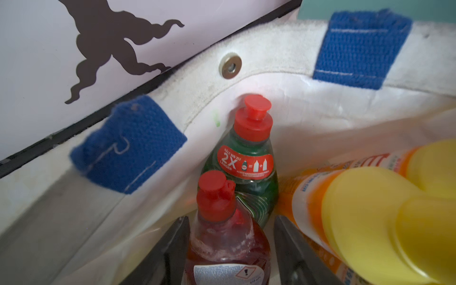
> which way does the dark green bottle @ 241,155 need to move to get to the bag @ 338,122? left or right?
right
> Does moving the gripper forward 0.02 meters result in the fingertips passing the dark green bottle @ 241,155? True or false?
false
